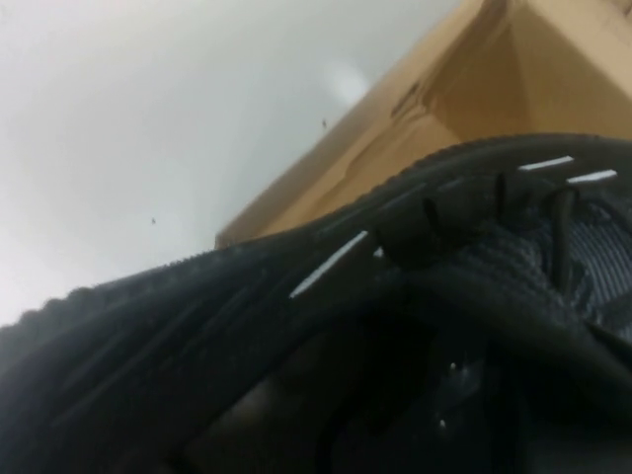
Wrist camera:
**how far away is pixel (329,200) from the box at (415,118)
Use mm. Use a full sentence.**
Measured point to point, the box at (415,118) and pixel (329,200) are 94 mm apart.

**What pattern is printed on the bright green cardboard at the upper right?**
The cardboard is plain brown, not green.

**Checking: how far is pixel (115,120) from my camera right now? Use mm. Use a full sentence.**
From the viewpoint of this photo, pixel (115,120) is 416 mm away.

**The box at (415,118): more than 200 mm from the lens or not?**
yes

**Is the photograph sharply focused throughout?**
No, much of the image appears soft and blurry.

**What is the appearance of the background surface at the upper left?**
It is a pale, whitish surface with a few small dark specks.

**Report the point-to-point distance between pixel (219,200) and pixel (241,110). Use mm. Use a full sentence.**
Pixel (219,200) and pixel (241,110) sit about 72 mm from each other.

